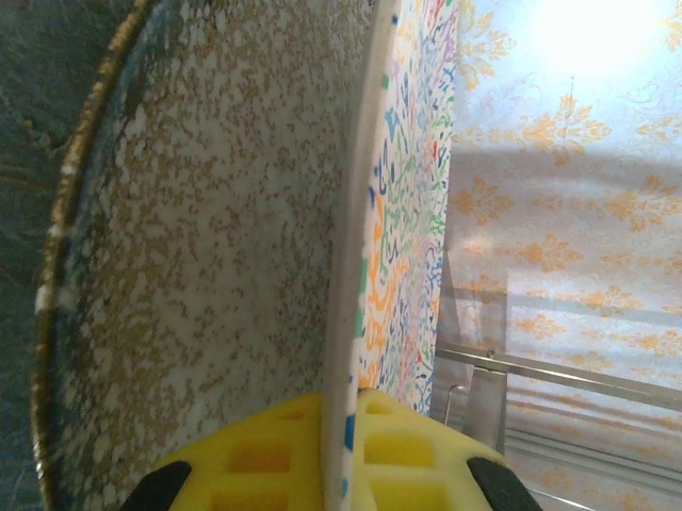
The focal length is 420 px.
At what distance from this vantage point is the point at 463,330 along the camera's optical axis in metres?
0.571

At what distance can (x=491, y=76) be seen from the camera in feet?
0.923

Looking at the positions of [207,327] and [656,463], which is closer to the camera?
[207,327]

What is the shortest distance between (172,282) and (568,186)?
327 mm

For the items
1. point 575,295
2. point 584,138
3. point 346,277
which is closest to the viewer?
point 346,277

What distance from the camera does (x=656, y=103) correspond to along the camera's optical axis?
0.262 meters

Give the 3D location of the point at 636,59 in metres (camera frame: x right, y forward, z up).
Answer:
(0.178, 0.246, 0.117)

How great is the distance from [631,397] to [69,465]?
0.417 meters

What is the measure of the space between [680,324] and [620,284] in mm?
84

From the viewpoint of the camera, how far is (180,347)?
0.353ft

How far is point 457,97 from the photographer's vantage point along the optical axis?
0.988ft

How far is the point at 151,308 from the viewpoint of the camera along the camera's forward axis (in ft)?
0.321

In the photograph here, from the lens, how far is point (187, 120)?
0.101m

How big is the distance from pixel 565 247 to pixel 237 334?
0.355m

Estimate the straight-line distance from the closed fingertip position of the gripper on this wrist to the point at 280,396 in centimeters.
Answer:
6.5

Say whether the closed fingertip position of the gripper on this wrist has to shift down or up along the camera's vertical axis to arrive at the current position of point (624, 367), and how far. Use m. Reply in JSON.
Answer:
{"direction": "down", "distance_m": 0.104}

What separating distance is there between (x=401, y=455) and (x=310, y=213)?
0.105 meters

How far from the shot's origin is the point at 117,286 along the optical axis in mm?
87

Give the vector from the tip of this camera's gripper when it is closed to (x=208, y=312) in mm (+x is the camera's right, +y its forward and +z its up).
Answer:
(-36, 22, 19)

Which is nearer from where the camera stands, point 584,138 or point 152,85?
point 152,85

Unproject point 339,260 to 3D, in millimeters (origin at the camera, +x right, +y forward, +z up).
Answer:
(1, 68, -1)

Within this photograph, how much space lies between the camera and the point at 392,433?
0.234ft

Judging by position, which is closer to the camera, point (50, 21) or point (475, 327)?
point (50, 21)

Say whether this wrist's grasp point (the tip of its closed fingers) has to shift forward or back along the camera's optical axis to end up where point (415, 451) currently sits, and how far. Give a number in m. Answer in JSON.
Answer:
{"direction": "back", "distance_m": 0.022}

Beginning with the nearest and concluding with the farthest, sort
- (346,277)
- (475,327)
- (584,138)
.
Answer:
(346,277) → (584,138) → (475,327)

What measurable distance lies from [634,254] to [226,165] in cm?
38.5

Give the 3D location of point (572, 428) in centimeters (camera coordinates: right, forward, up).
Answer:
(41.1, 72.1, -29.9)
